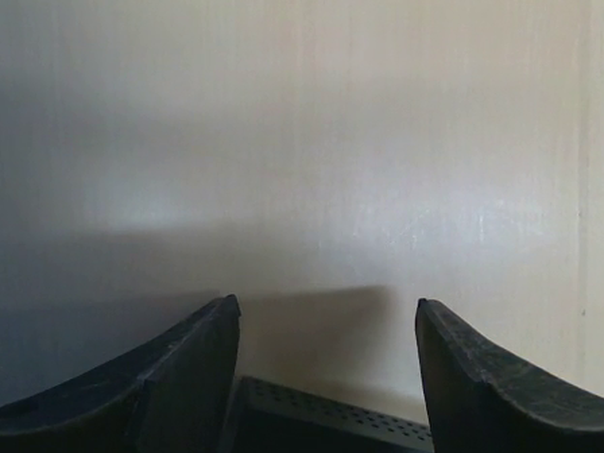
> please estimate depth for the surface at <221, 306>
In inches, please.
5.4
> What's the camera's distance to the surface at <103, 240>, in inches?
5.6
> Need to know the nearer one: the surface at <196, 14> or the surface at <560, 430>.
surface at <560, 430>
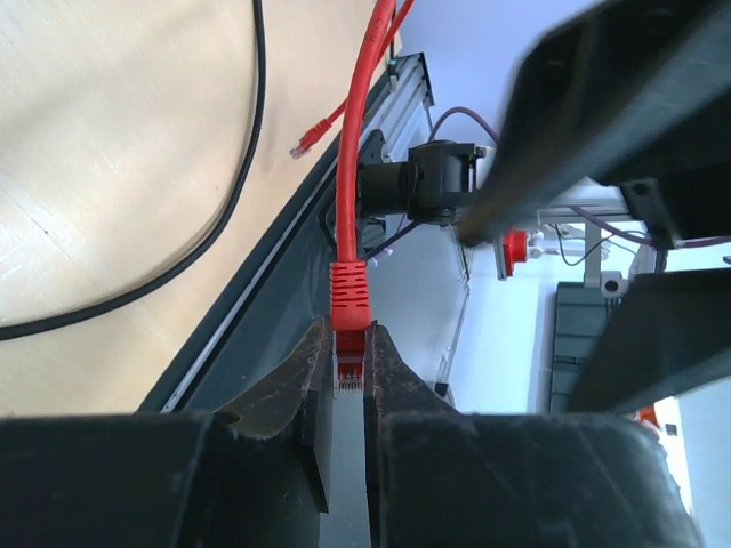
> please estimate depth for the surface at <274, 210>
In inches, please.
16.0
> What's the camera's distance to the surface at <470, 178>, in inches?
18.7
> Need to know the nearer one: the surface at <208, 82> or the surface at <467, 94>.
surface at <208, 82>
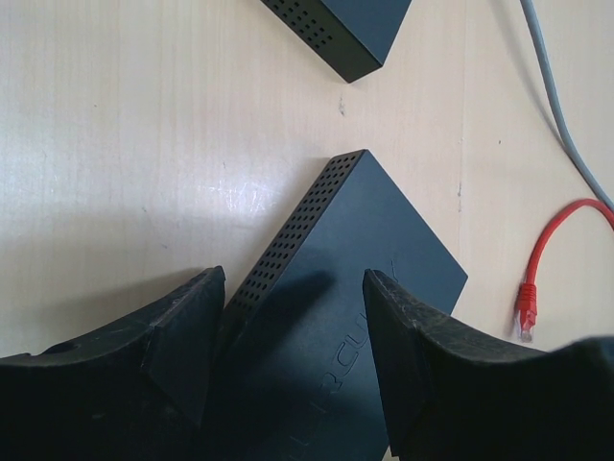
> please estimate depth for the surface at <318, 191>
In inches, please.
6.5
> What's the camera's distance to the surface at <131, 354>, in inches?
2.9
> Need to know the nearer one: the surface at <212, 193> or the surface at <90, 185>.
surface at <90, 185>
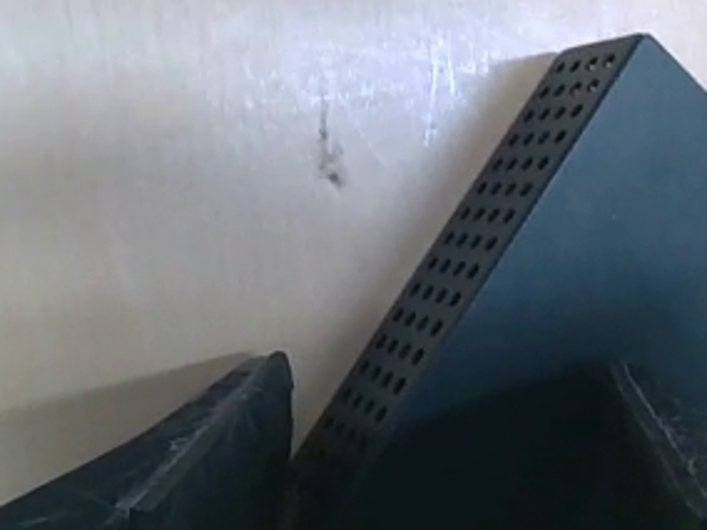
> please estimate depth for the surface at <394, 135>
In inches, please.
6.1
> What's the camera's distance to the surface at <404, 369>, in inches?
5.5
